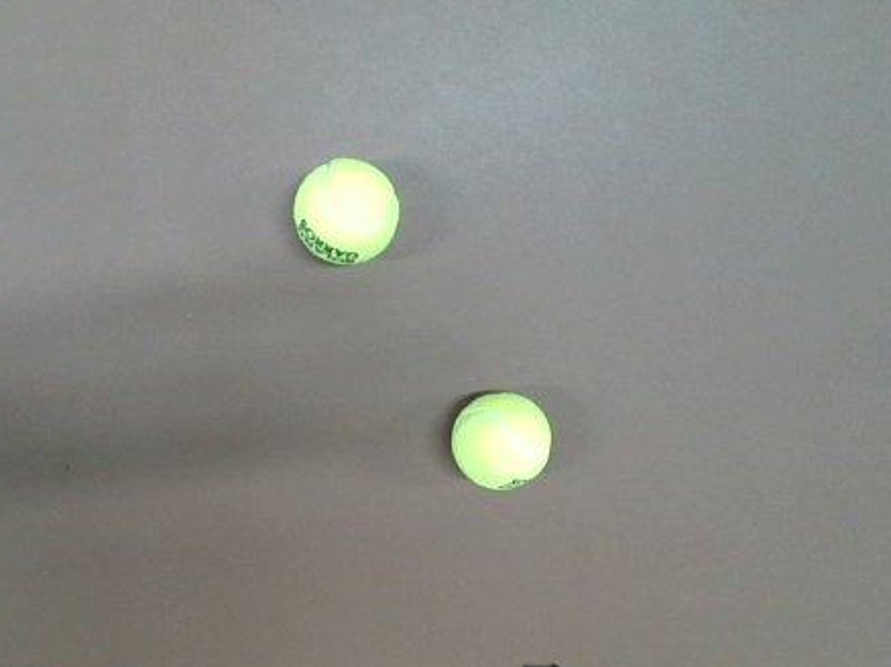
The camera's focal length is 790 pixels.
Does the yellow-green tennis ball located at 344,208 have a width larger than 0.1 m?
No
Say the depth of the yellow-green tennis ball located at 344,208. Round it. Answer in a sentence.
The camera is 0.49 m from the yellow-green tennis ball located at 344,208.
